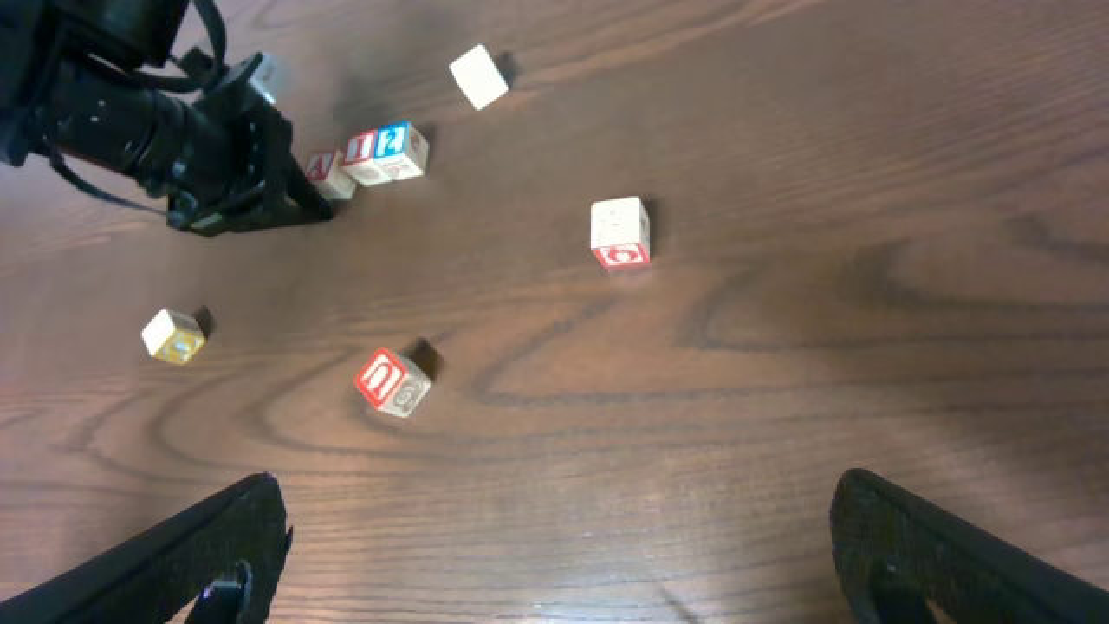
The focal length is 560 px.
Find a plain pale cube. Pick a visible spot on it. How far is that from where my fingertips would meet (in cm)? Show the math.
Where the fingertips would meet: pixel (548, 516), depth ≈ 9.5 cm
Plain pale cube: pixel (479, 78), depth ≈ 43.1 cm
Ahead = object depth − fingertip depth = 43.1 − 9.5 = 33.6 cm
Right of the fingertips ≈ -5.4 cm
Down from the fingertips ≈ -21.2 cm
Distance = √(ahead² + right² + down²) = √(33.6² + (-5.4)² + (-21.2)²) = 40.1 cm
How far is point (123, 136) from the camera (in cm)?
31.5
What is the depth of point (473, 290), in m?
0.389
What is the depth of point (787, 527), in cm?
27.1
